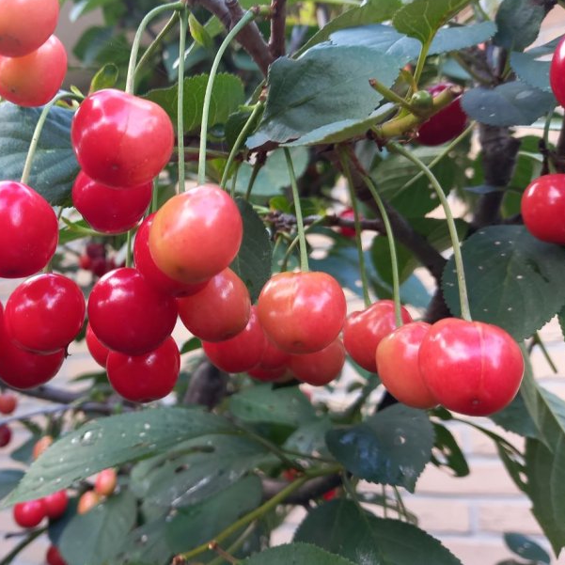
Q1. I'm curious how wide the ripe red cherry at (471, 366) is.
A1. About 1.9 cm

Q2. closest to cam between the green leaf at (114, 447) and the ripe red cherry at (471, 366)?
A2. The ripe red cherry

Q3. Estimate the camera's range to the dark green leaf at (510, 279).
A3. About 19.2 cm

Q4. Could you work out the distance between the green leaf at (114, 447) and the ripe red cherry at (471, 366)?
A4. About 9.5 cm

